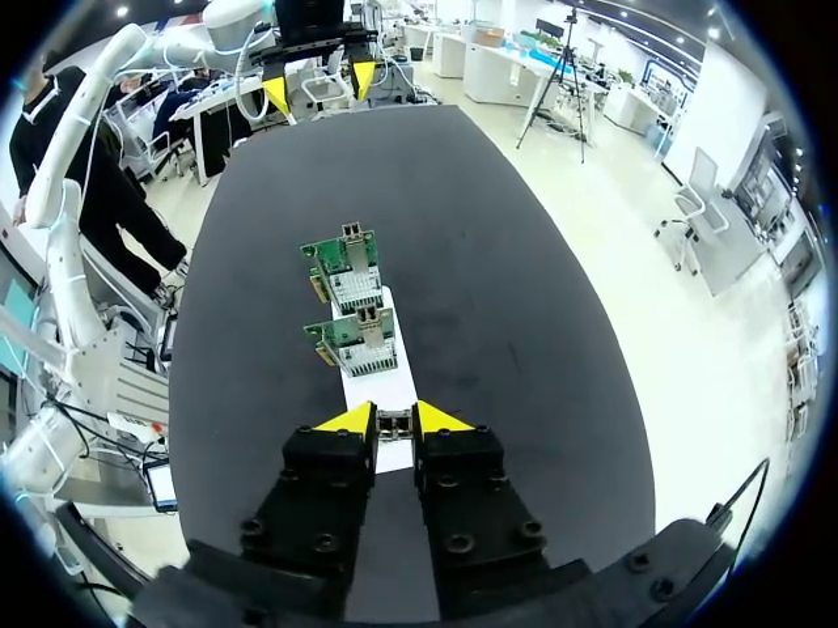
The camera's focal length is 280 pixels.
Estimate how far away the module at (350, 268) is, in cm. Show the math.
True size ~ 6.7 cm
Edge pixels: (309, 278), (377, 262)
Size in pixels = sqrt((377 - 309)**2 + (278 - 262)**2) = 70 px
Depth = focal length * true size / size in pixels = 280 * 6.7 / 70 = 26.8 cm
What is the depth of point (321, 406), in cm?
29.8
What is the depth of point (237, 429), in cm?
27.9
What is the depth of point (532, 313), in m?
0.347
